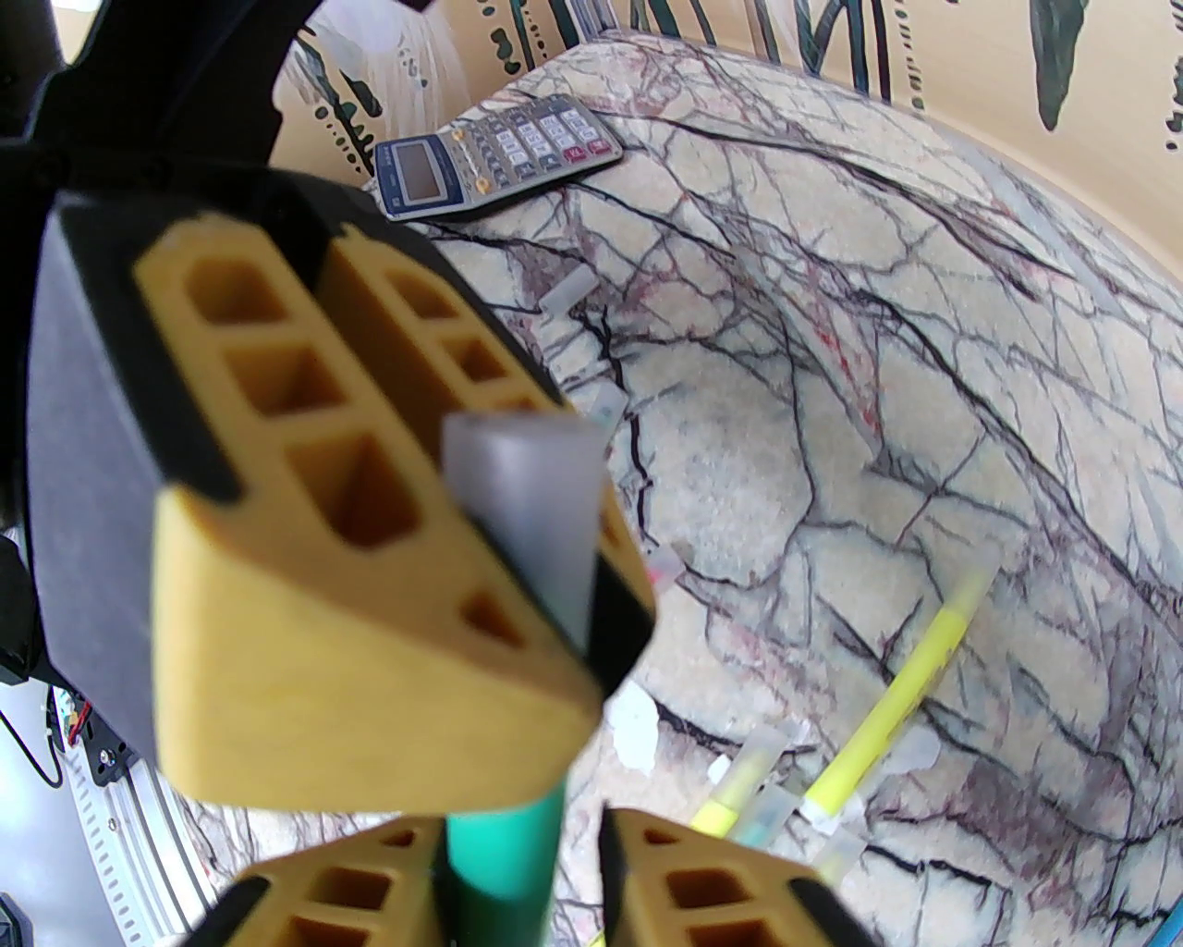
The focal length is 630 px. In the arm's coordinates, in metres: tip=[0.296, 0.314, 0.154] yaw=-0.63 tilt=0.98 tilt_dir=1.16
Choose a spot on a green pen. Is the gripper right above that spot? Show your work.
Green pen: at (504, 861)
Going straight down, the gripper lands at: (546, 787)
Error right in the image ~ 0.001 m
Error up in the image ~ -0.009 m
Image right, in the arm's axes = (cos(yaw), sin(yaw)) = (cos(-0.63), sin(-0.63)) = (0.808, -0.589)
Image up, in the arm's axes = (-sin(yaw), cos(yaw)) = (0.589, 0.808)
Move = error right * image right + error up * image up = 0.001 * (0.808, -0.589) + (-0.009) * (0.589, 0.808) = (-0.004, -0.008) m
New position = tip + move = (0.296, 0.314) + (-0.004, -0.008) = (0.292, 0.306) m
Length of the move = sqrt((-0.004)**2 + (-0.008)**2) = 0.009 m
Lined up (within 0.02 m)? 0.009 < 0.02, so yes
